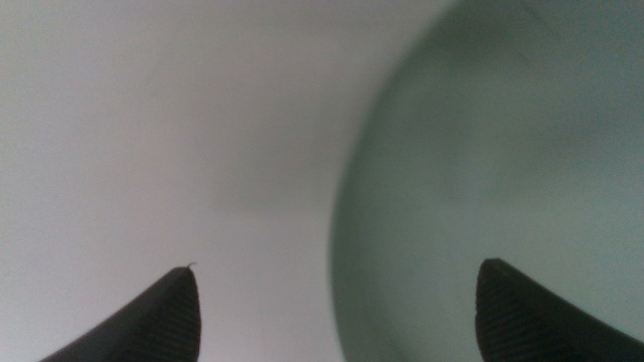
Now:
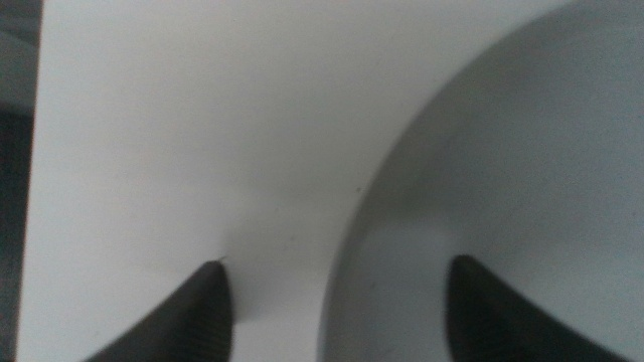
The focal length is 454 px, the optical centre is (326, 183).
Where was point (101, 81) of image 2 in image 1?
out of view
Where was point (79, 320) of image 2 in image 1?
out of view
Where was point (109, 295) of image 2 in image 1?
out of view
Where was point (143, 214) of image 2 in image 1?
out of view
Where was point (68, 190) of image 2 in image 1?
out of view
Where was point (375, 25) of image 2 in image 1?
out of view
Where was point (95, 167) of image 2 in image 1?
out of view
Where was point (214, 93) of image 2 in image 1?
out of view
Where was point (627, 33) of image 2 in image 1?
out of view
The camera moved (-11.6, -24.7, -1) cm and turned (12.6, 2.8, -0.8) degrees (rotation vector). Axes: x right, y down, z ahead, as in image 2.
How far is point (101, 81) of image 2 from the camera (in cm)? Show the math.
Same point in image 1: out of view, so can't triangulate
Depth by eye ≈ 13.1 cm
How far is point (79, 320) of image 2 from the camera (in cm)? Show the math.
Same point in image 1: out of view, so can't triangulate
Depth by eye ≈ 13.1 cm
